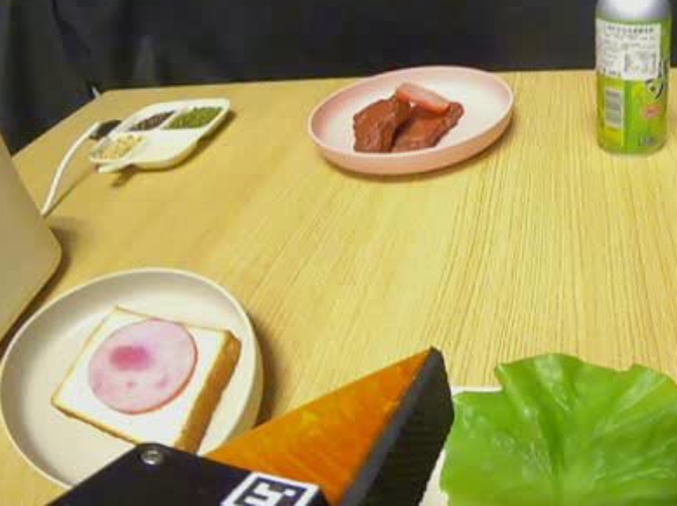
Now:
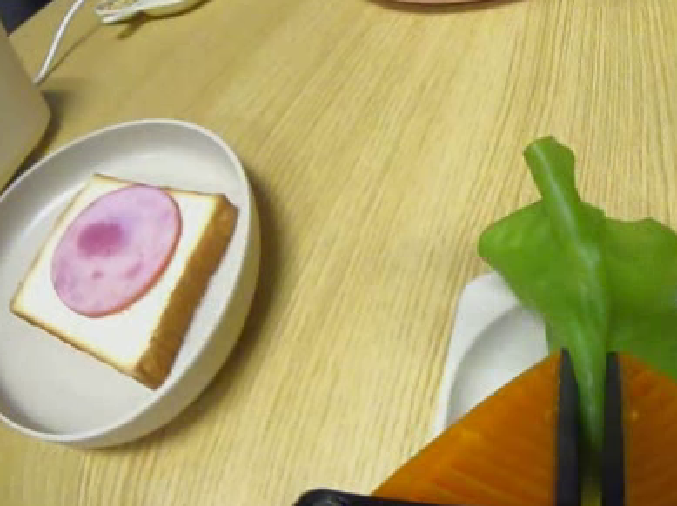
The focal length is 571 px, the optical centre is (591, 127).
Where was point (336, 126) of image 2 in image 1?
[314, 279]
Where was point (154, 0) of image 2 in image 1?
[142, 154]
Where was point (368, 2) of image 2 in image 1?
[333, 171]
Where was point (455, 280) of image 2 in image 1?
hidden
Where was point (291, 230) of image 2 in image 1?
[284, 359]
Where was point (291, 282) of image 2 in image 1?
[286, 396]
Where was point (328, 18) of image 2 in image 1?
[299, 184]
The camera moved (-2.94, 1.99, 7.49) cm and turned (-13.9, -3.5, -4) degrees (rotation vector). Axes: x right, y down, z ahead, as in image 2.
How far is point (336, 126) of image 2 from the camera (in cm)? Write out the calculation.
In image 1: (314, 279)
Lens distortion: too large to triangulate
Depth by eye ≈ 29.9 cm
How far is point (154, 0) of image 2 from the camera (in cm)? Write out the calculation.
In image 1: (142, 154)
Lens distortion: too large to triangulate
Depth by eye ≈ 42.0 cm
